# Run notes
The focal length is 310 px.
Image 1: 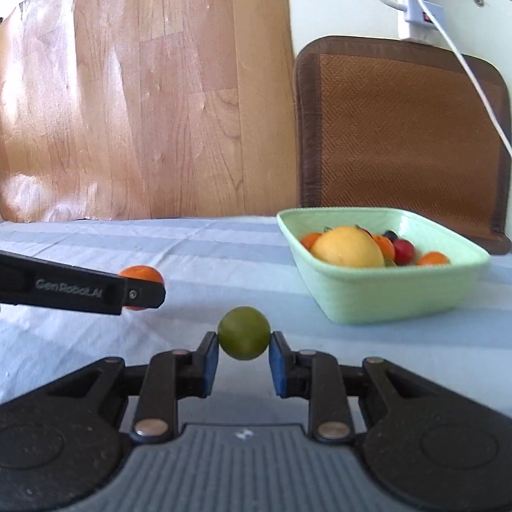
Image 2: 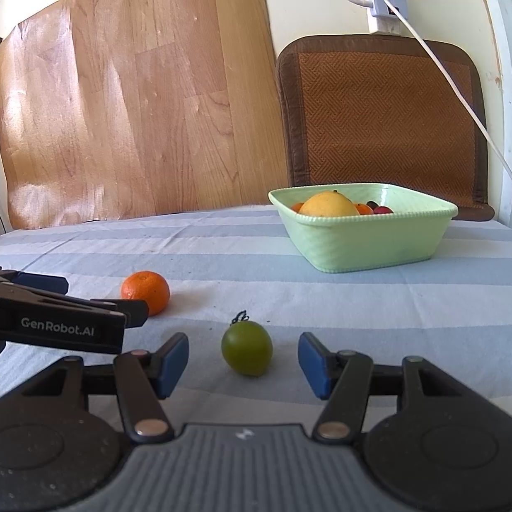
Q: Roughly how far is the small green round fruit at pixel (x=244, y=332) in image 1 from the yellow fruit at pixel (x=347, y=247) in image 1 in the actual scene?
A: 122 mm.
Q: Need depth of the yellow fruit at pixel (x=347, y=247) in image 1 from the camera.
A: 220 mm.
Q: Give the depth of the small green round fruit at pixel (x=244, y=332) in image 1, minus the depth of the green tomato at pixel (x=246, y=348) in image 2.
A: -23 mm.
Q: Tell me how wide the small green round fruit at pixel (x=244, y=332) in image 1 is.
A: 24 mm.
